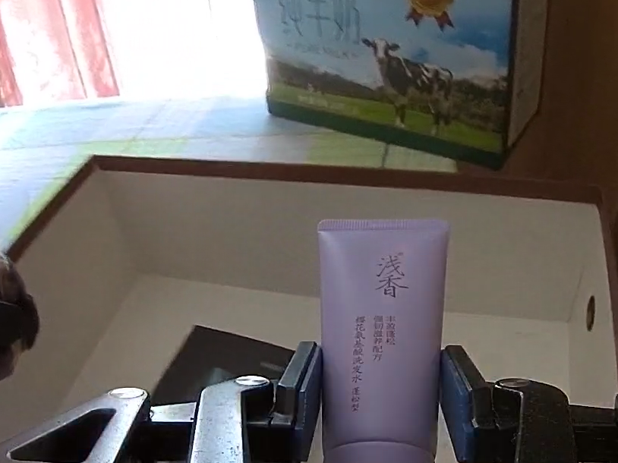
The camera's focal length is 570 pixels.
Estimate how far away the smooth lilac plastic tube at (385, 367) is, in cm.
12.4
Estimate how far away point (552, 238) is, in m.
0.323
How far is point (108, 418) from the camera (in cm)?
8.1
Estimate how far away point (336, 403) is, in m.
0.121
